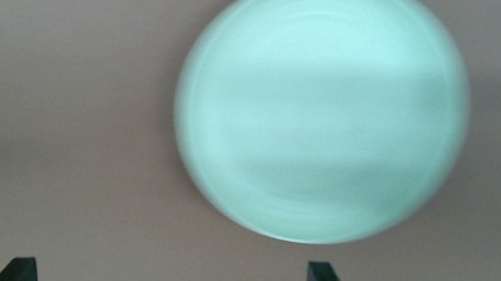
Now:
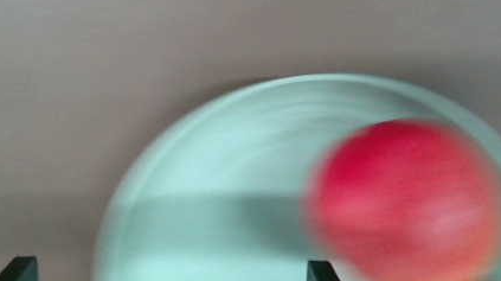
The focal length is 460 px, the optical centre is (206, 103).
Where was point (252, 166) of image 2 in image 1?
[285, 35]
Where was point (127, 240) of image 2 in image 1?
[202, 77]
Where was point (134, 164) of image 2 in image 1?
[207, 31]
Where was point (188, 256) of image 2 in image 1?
[239, 93]
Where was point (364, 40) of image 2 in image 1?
out of view
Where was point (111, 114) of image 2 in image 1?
out of view
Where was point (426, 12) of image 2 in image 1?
out of view
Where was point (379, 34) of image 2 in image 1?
out of view
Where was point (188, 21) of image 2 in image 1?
out of view
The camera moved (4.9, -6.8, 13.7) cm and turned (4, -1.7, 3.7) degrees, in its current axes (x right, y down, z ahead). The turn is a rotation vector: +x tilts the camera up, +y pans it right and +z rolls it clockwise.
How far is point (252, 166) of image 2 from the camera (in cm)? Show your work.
Match in image 1: (285, 35)
Lens distortion: small
Corrected for the turn = (285, 35) rotated by (-4, 1.7, -3.7) degrees = (295, 62)
Disparity in y = 62 - 166 = -104 px
Pixels from centre = 62 - 103 = -41 px
Depth = (focal length × move down - pixels from centre × move ahead) / disparity = (460 × (-6.8) - (-41) × 13.7) / (-104) = (-3128 - (-561.7)) / (-104) = -2566.3 / (-104) = 24.7 cm
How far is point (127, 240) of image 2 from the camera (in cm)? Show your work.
Match in image 1: (202, 77)
Lens distortion: small
Corrected for the turn = (202, 77) rotated by (-4, 1.7, -3.7) degrees = (215, 109)
Disparity in y = 109 - 240 = -131 px
Pixels from centre = 109 - 103 = 6 px
Depth = (focal length × move down - pixels from centre × move ahead) / disparity = (460 × (-6.8) - 6 × 13.7) / (-131) = (-3128 - 82.2) / (-131) = -3210.2 / (-131) = 24.5 cm
